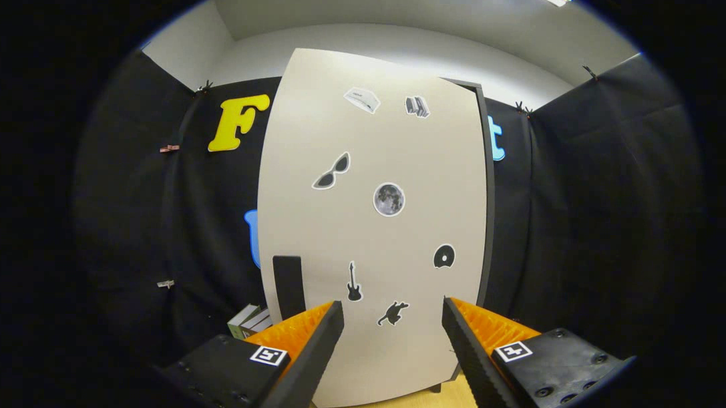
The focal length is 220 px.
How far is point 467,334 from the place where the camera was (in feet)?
0.270

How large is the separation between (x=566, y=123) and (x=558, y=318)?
117.6 cm

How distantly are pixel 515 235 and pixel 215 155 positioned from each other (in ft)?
5.013

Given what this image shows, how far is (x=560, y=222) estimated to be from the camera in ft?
2.540

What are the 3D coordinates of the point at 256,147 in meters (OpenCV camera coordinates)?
(-0.402, -0.241, 0.728)

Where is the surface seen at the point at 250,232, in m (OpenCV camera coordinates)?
(-0.404, 0.111, 0.700)

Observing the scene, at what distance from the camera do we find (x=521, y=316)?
2.850ft

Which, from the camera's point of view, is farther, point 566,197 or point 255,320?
point 566,197

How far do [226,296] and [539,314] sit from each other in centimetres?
151.5

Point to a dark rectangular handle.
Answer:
(288, 287)

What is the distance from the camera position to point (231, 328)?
1.384 ft

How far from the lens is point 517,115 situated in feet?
3.477

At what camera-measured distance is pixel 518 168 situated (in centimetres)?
102.3

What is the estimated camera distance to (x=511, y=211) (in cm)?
100.6

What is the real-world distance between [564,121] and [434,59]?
3.089 ft

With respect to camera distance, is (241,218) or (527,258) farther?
(527,258)

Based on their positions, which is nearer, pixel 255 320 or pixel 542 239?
pixel 255 320

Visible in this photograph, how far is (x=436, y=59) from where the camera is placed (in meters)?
1.103
